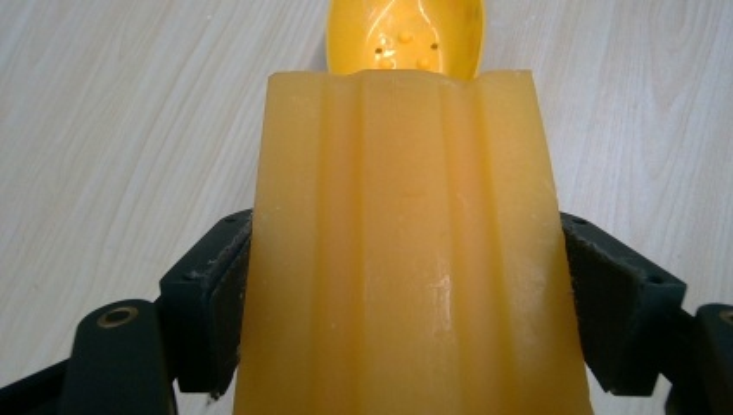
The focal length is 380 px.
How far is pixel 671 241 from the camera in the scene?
7.73 inches

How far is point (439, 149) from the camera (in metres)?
0.085

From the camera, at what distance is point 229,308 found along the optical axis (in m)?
0.072

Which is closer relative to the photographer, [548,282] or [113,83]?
[548,282]

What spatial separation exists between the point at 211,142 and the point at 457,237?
0.684ft

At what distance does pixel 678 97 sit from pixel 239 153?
0.263 meters

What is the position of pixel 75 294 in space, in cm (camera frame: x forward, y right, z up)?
(22.9, -17.9, -5.3)

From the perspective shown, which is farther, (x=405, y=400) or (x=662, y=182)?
(x=662, y=182)

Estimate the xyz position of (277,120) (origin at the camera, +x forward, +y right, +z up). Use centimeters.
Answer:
(8.8, -2.1, 2.1)

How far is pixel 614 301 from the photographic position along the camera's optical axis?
69 millimetres

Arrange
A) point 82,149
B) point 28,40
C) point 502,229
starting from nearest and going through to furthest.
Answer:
point 502,229
point 82,149
point 28,40

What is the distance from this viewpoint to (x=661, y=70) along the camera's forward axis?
0.220m

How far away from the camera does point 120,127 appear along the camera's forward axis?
255mm

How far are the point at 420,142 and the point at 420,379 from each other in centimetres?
5.0

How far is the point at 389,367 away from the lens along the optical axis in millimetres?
72

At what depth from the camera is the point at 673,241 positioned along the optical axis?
0.644 ft

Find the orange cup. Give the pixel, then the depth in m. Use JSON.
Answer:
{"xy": [407, 251], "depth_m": 0.078}

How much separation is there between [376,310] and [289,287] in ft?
0.060
